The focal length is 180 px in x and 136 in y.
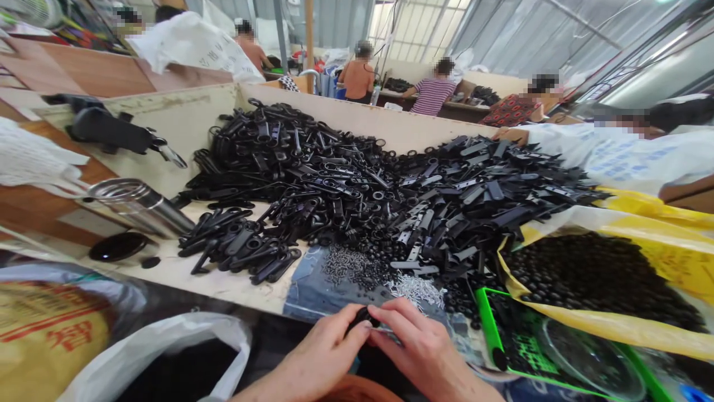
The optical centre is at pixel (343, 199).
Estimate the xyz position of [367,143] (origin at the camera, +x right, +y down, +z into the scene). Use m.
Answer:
(0.074, -0.228, 0.542)

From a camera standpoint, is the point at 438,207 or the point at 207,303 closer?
the point at 438,207

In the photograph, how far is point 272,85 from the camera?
64.9 cm

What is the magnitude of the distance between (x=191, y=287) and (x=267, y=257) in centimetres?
14.1

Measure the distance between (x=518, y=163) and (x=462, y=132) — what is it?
0.173m

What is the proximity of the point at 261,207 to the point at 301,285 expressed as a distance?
0.285 metres

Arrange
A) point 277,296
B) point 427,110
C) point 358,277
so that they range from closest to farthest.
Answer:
point 277,296 < point 358,277 < point 427,110

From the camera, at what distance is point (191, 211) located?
17.82 inches

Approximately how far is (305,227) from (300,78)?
0.977m

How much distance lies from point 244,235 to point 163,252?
0.180 m

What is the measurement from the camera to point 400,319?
0.219m

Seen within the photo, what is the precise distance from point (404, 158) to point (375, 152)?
104mm

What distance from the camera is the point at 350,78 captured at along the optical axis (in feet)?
5.839

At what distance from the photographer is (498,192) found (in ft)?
1.302

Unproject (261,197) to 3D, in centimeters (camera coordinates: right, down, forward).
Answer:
(-23.9, -0.9, 51.0)

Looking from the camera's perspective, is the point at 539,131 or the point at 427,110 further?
the point at 427,110

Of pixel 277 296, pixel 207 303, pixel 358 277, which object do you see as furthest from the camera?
pixel 207 303

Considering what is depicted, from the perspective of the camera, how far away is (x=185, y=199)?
18.40 inches

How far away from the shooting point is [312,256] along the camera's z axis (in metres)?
0.404

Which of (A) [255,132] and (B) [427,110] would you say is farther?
(B) [427,110]

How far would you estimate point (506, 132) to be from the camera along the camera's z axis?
46.8 centimetres

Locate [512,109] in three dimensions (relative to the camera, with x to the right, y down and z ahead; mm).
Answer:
(1658, -1171, 1728)

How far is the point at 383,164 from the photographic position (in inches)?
22.50
